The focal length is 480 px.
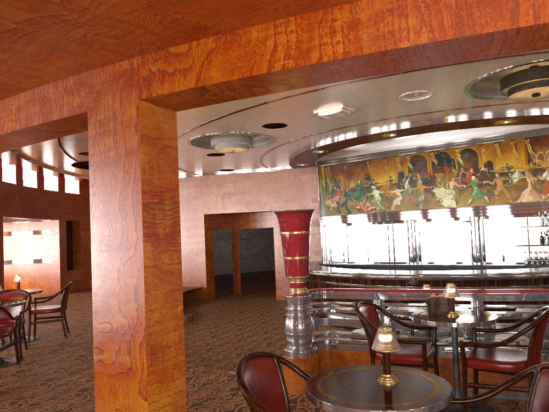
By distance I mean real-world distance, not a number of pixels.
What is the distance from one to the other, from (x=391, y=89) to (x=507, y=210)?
5209 millimetres

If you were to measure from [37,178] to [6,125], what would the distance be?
34.8 ft

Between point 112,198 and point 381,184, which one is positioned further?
point 381,184

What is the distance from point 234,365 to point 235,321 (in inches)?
136

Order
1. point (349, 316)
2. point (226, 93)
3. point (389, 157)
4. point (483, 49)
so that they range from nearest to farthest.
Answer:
1. point (483, 49)
2. point (226, 93)
3. point (349, 316)
4. point (389, 157)

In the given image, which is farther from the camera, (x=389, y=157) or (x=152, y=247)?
(x=389, y=157)

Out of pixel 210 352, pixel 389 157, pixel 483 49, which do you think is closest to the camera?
pixel 483 49

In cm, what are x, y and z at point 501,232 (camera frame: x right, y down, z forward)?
(484, 41, 1012)

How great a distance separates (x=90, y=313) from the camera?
30.7ft

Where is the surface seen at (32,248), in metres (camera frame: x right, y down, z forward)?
(-6.86, 1.02, 13.48)

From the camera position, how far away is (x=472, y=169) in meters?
10.3

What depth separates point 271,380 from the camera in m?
2.45

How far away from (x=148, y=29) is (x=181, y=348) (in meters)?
1.46

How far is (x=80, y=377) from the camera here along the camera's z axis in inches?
196

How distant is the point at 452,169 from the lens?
34.6ft

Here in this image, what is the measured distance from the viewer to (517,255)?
9.94m

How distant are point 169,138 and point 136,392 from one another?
119cm

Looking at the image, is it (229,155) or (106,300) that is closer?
(106,300)

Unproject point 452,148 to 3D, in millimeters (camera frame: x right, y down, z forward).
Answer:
(3959, -1427, 10559)

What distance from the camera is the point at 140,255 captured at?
2139 mm

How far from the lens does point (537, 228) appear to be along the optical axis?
973cm

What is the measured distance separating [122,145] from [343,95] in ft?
15.0

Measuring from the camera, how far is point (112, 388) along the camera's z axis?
7.25 ft
